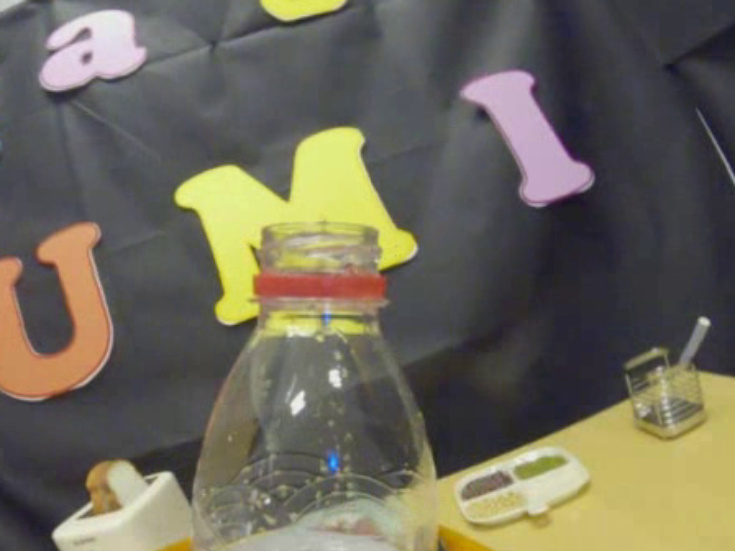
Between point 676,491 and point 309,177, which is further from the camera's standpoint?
point 309,177

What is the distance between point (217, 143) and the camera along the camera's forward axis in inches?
35.39

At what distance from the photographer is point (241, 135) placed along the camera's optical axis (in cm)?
90.5

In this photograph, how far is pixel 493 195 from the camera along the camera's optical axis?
2.913ft

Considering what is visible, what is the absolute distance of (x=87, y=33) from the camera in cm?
93.0

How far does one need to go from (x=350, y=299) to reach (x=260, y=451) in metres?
0.040

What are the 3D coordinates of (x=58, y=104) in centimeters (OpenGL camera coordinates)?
(-59.5, 41.3, -89.3)

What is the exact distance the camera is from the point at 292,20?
96.1 centimetres

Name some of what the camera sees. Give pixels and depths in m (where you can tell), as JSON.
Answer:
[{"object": "small clear container", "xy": [665, 392]}, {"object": "clear plastic bottle", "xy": [315, 512]}, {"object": "small white tray", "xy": [522, 484], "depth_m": 0.545}]

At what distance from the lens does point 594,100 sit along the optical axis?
96.2 centimetres

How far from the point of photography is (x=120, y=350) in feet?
2.628

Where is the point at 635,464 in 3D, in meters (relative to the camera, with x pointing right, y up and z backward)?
(0.319, -0.238, -0.532)

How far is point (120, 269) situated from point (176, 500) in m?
0.450

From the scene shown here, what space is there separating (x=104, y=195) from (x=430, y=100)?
614 millimetres

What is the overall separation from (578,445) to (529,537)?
0.799 feet

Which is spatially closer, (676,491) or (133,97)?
(676,491)

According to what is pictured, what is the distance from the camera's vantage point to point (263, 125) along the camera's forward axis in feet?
2.992

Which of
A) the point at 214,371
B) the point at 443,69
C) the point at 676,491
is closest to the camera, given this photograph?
the point at 676,491
